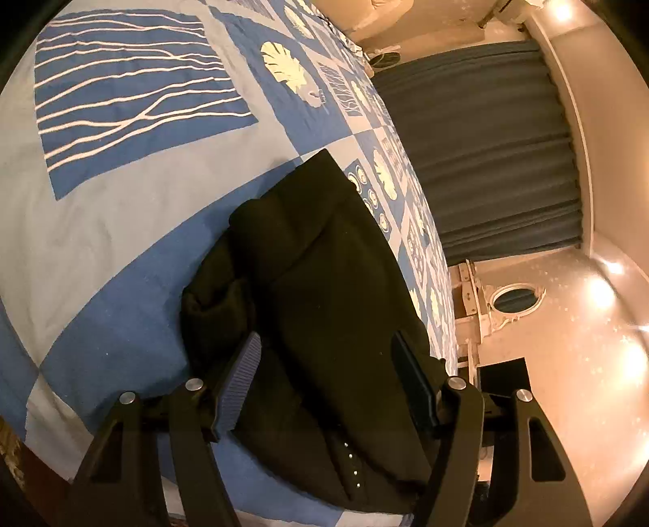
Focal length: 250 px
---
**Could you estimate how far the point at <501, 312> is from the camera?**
Approx. 256 cm

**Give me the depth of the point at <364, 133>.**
Approx. 49 cm

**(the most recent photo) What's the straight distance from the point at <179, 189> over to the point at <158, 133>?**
Approx. 4 cm

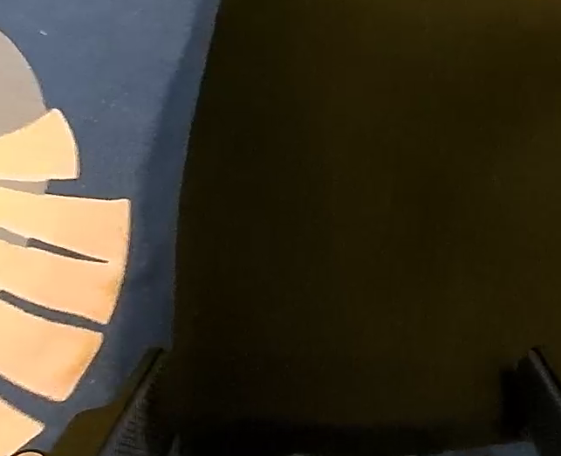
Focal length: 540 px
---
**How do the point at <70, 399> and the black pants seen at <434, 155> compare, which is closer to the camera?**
The point at <70, 399>

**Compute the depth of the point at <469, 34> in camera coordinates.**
Approx. 15 cm

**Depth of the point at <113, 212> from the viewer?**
Approx. 12 cm

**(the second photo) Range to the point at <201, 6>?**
Approx. 17 cm

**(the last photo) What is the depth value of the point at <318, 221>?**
Approx. 11 cm

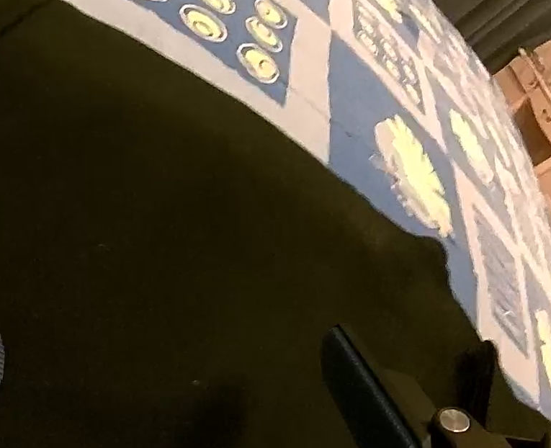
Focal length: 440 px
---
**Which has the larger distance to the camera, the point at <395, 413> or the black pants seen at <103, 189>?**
The black pants seen at <103, 189>

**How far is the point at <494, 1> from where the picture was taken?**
Approx. 266 cm

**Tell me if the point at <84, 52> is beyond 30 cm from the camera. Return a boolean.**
False

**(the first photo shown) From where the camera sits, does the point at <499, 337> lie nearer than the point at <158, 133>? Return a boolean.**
False

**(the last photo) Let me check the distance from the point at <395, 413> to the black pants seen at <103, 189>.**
Approx. 11 cm

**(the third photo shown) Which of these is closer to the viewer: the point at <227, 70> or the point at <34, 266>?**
The point at <34, 266>

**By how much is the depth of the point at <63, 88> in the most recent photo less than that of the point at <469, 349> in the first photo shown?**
199 cm

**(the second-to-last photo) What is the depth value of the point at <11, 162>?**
Approx. 12 cm

